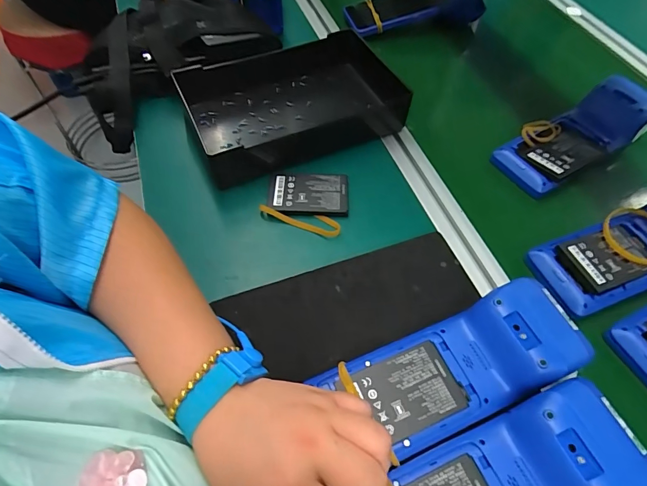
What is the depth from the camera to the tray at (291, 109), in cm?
51.9
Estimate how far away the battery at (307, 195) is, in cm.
45.7
